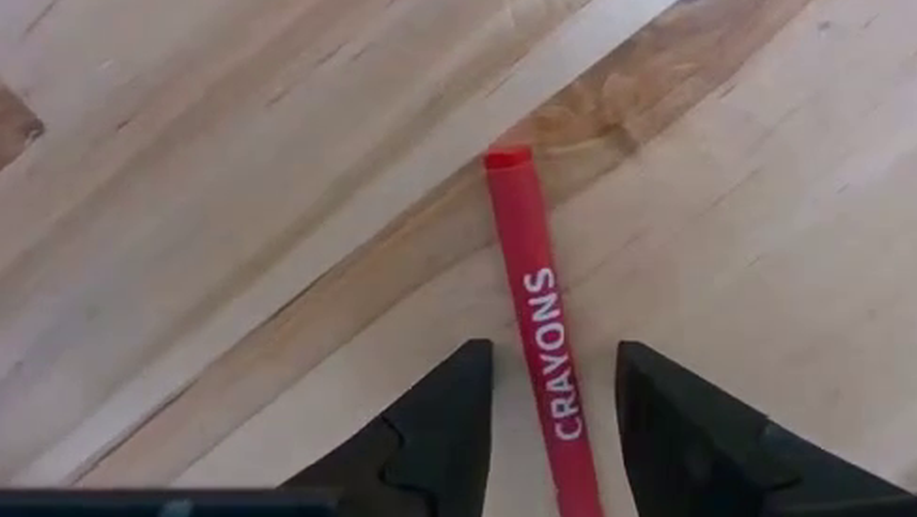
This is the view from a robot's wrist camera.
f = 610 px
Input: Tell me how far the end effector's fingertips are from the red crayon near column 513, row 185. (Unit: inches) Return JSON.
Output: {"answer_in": 1.4}
